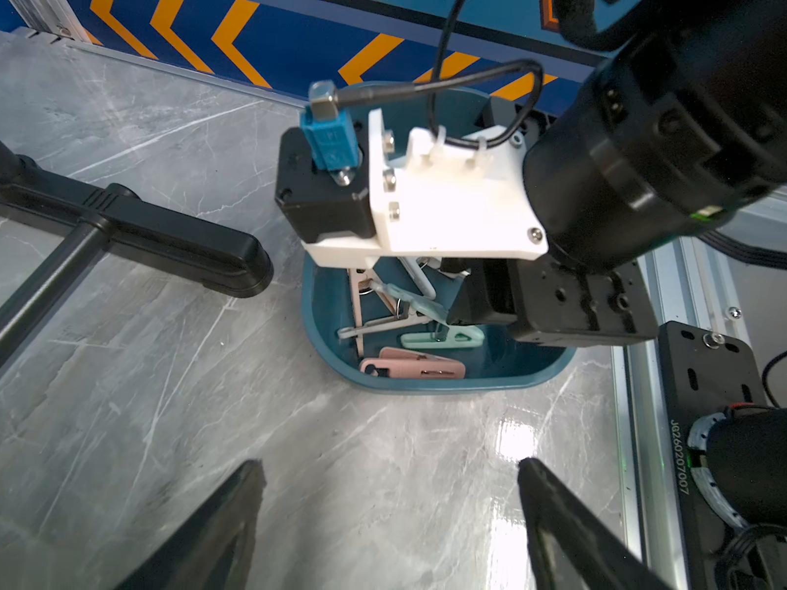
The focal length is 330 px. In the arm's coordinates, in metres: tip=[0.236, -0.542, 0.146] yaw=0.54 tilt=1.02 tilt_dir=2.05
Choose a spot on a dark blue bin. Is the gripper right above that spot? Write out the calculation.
Dark blue bin: pixel (507, 363)
Where the gripper would land: (376, 491)
Error right in the image ≈ 0.092 m
Error up in the image ≈ 0.073 m
Image right, in the arm's axes = (cos(yaw), sin(yaw)) = (cos(0.54), sin(0.54)) = (0.858, 0.514)
Image up, in the arm's axes = (-sin(yaw), cos(yaw)) = (-0.514, 0.858)
Move = error right × image right + error up × image up = 0.092 × (0.858, 0.514) + 0.073 × (-0.514, 0.858) = (0.041, 0.110) m
New position = tip + move = (0.236, -0.542) + (0.041, 0.110) = (0.277, -0.432) m
Length of the move = √(0.041² + 0.110²) = 0.117 m
Lined up (within 0.02 m)? 0.117 ≥ 0.02, so no
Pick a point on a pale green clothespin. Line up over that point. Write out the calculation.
Pale green clothespin: pixel (451, 337)
Where the gripper would land: (376, 491)
Error right in the image ≈ 0.052 m
Error up in the image ≈ 0.091 m
Image right, in the arm's axes = (cos(yaw), sin(yaw)) = (cos(0.54), sin(0.54)) = (0.858, 0.514)
Image up, in the arm's axes = (-sin(yaw), cos(yaw)) = (-0.514, 0.858)
Move = error right × image right + error up × image up = 0.052 × (0.858, 0.514) + 0.091 × (-0.514, 0.858) = (-0.002, 0.105) m
New position = tip + move = (0.236, -0.542) + (-0.002, 0.105) = (0.234, -0.437) m
Length of the move = √((-0.002)² + 0.105²) = 0.105 m
Lined up before the move (within 0.02 m)? 0.105 ≥ 0.02, so no
